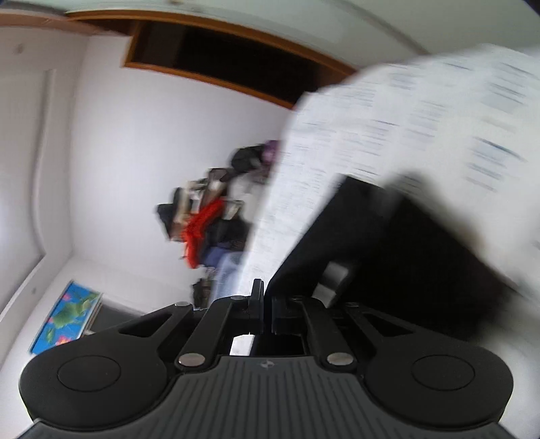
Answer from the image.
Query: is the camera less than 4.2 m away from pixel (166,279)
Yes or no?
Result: yes
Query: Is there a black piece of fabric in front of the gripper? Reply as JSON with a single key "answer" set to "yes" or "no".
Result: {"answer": "yes"}
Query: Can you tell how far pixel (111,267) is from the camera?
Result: Somewhere near 3.1 m.
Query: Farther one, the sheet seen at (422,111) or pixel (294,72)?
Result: I'd go with pixel (294,72).
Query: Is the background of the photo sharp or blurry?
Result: The background is blurry.
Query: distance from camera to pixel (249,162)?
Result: 2.3 m from the camera.
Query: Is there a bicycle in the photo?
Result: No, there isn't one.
